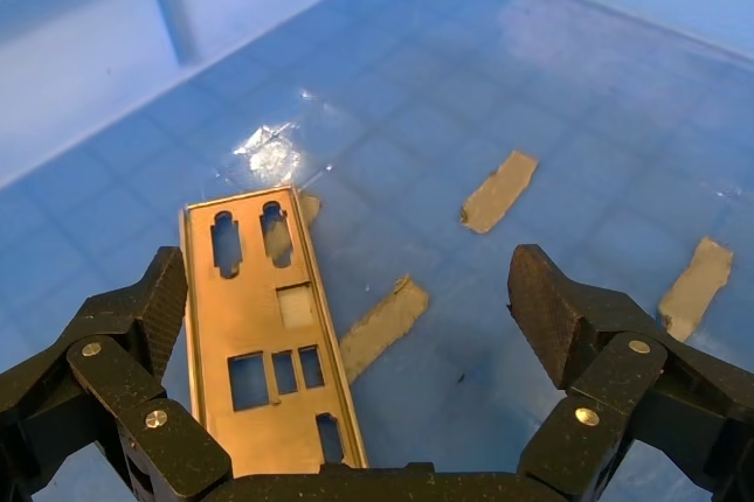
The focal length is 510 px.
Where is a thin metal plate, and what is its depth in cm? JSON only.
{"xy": [267, 434], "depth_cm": 15.3}
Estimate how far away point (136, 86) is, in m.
0.249
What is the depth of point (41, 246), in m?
0.206
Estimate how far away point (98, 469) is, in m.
0.156
